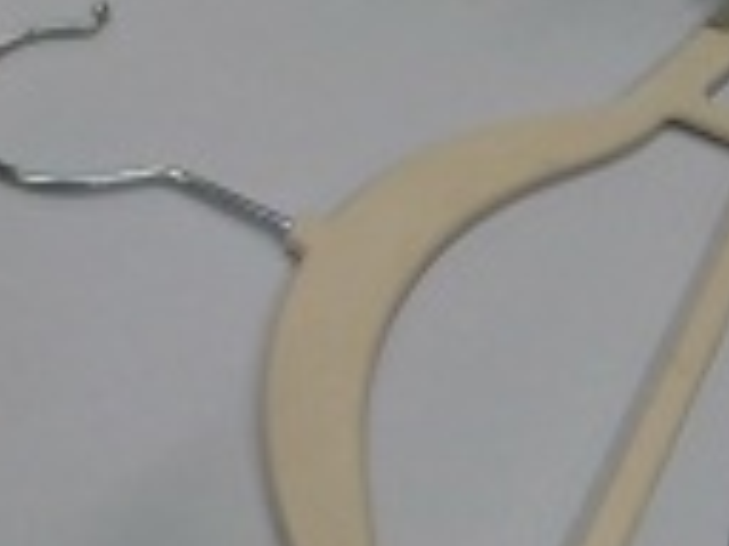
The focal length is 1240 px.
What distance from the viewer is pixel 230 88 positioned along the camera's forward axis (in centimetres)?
25.7

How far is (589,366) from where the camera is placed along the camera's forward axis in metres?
0.227

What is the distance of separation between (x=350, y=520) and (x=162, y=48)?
0.116 m

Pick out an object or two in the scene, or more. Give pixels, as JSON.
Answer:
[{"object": "hanger", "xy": [344, 372]}]

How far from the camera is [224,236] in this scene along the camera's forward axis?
0.761 feet

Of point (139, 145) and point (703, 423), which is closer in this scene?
point (703, 423)

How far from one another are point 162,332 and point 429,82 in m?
0.087

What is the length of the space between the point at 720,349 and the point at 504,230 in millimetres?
44

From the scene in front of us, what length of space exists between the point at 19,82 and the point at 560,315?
0.381ft

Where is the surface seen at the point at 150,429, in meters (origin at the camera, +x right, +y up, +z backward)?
(-0.036, -0.026, -0.202)

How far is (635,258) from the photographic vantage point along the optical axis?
245mm

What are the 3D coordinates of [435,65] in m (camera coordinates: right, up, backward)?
(0.014, 0.044, -0.271)

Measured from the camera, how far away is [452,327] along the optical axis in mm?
227

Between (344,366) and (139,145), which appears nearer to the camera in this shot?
(344,366)

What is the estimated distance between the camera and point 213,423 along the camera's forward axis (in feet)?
0.672

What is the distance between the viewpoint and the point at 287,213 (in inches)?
9.38

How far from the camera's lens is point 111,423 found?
20.1 cm

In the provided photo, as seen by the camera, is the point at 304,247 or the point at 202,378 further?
the point at 304,247
